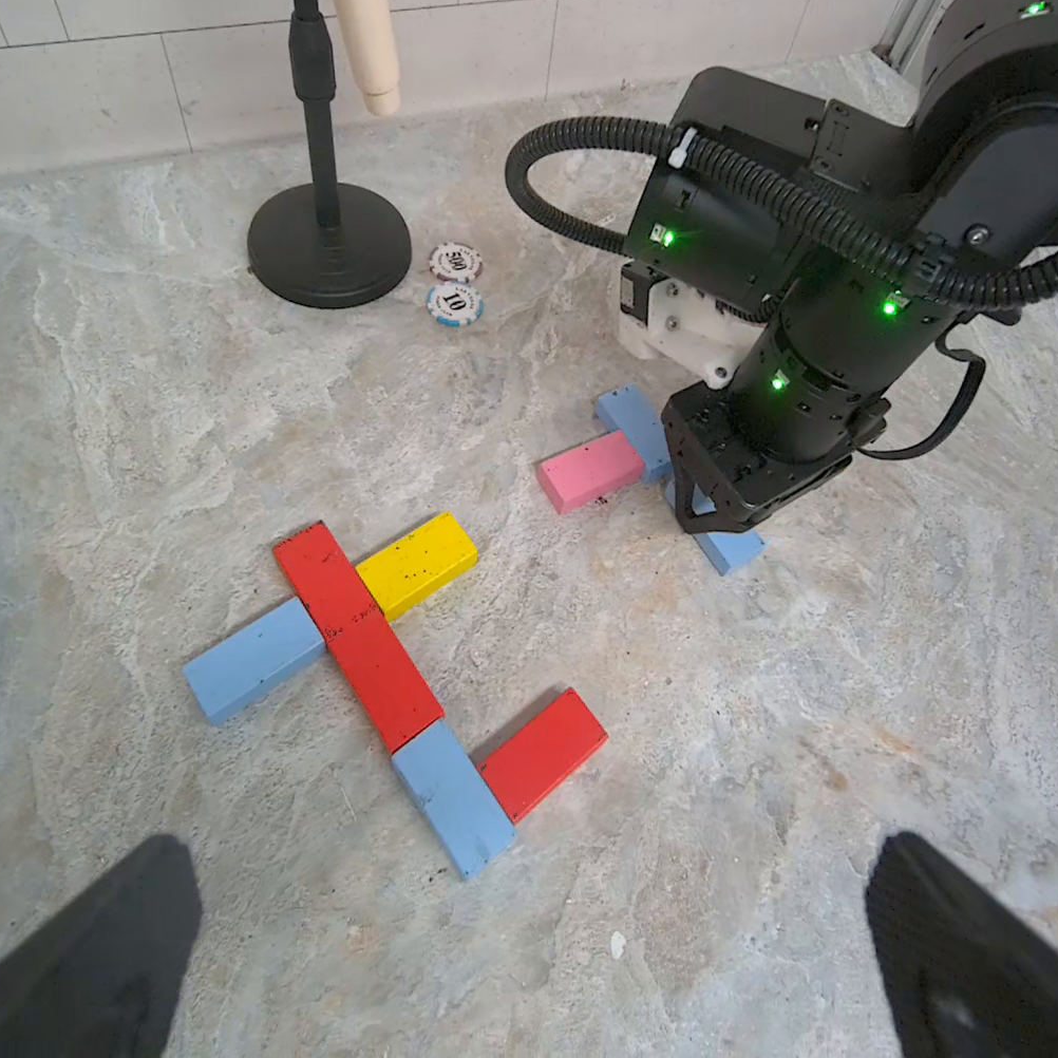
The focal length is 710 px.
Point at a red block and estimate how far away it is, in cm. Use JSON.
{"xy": [554, 743], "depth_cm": 33.9}
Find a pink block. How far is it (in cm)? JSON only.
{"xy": [582, 474], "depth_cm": 42.4}
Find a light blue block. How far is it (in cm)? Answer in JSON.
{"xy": [455, 800], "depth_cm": 31.9}
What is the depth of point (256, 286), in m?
0.489
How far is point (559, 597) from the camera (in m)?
0.395
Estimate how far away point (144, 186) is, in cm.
52.9
